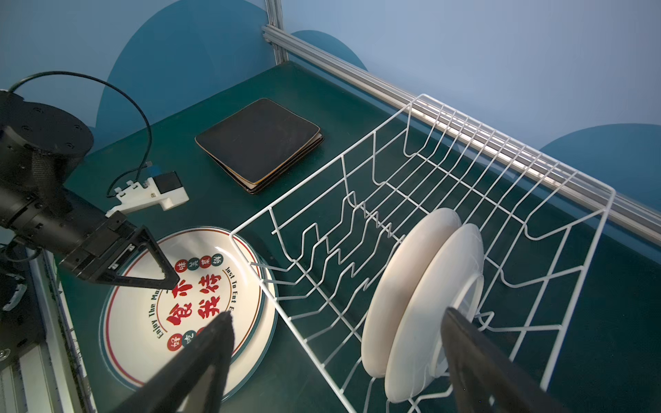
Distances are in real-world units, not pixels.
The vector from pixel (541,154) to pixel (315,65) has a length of 61.6 cm.
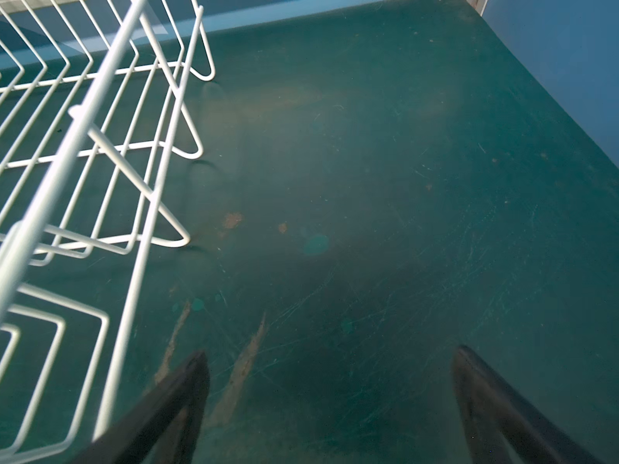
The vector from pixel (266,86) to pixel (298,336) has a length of 23.5 cm.
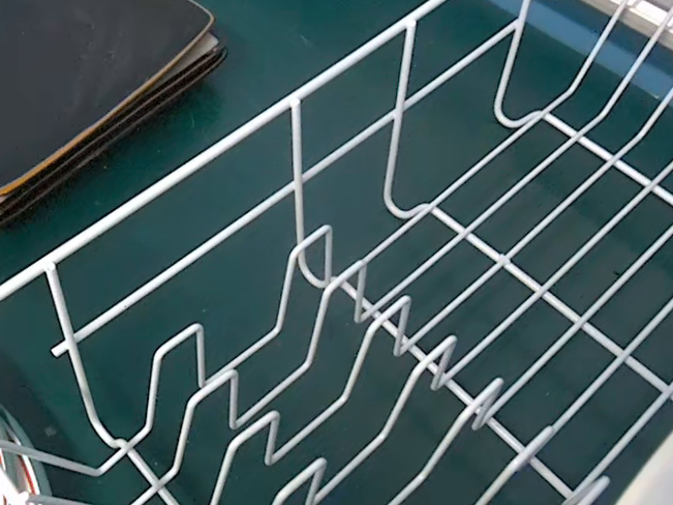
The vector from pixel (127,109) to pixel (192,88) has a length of 6.9 cm.
